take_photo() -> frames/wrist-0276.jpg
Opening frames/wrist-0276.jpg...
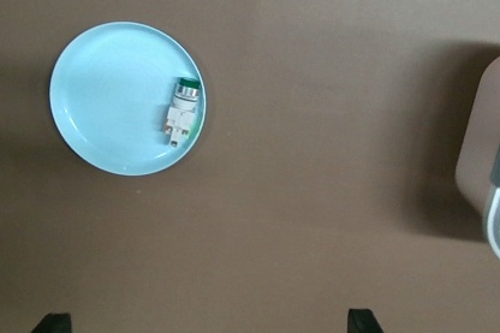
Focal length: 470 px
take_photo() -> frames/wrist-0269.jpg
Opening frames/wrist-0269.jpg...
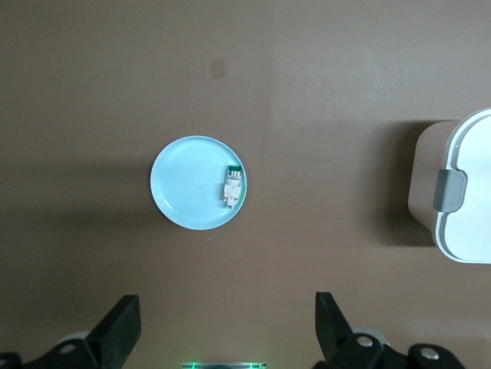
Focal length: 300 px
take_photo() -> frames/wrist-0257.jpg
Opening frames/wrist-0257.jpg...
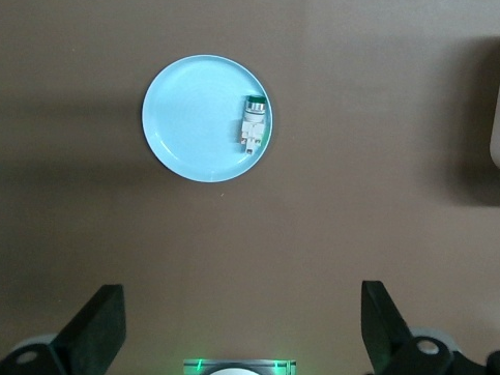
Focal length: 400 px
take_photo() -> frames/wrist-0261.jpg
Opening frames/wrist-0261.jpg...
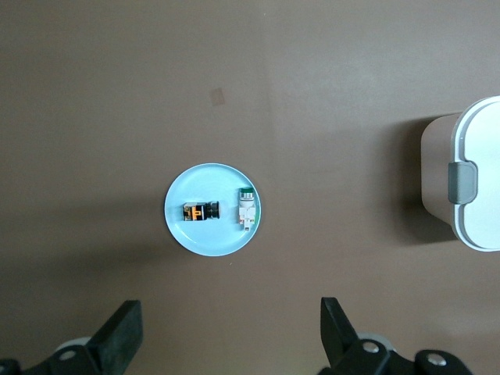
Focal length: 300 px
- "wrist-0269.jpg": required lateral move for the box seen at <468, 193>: Right
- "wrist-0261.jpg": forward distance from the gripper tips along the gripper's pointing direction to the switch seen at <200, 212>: 40 centimeters
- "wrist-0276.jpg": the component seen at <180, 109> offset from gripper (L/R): Left by 6 centimeters
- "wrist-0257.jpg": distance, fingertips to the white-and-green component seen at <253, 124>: 40 centimeters
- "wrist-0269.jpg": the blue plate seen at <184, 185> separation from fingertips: 44 centimeters
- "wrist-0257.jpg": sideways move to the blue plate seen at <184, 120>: Left by 12 centimeters
